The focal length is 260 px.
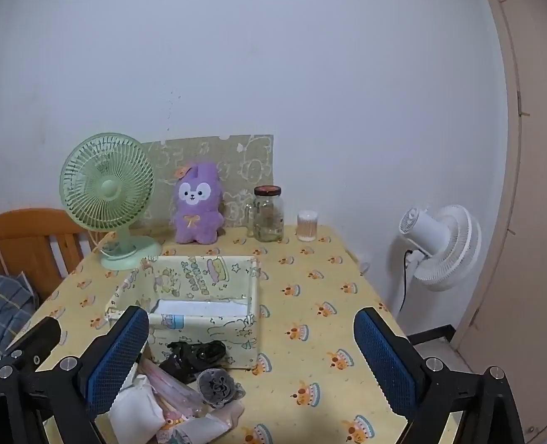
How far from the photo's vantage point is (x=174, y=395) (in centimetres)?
21.1

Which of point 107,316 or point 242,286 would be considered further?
point 242,286

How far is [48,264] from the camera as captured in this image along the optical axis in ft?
2.33

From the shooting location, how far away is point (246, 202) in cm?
76.5

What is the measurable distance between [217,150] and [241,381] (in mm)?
599

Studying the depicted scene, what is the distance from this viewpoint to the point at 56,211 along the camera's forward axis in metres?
0.65

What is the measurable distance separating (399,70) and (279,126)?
18.37 inches

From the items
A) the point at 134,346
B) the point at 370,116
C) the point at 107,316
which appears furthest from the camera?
the point at 370,116

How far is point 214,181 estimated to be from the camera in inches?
26.72

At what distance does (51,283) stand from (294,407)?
1.05 m

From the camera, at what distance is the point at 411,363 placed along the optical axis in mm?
68

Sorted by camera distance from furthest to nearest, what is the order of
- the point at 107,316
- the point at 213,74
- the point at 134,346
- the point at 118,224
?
the point at 213,74, the point at 118,224, the point at 107,316, the point at 134,346

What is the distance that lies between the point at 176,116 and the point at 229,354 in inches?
24.98

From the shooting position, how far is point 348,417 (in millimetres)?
227

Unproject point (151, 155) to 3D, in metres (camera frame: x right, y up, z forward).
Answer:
(-0.353, 0.201, 0.680)

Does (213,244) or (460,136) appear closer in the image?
(213,244)

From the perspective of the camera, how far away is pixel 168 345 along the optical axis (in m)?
0.27

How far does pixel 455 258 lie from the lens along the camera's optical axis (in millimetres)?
600

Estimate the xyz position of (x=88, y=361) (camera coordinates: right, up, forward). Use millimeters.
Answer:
(-59, -45, 58)

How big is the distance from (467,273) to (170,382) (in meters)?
0.76

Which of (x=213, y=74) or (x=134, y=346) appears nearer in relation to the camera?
(x=134, y=346)

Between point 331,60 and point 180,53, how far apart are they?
1.444 feet

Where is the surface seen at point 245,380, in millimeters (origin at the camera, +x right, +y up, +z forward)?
(-33, -203, 285)
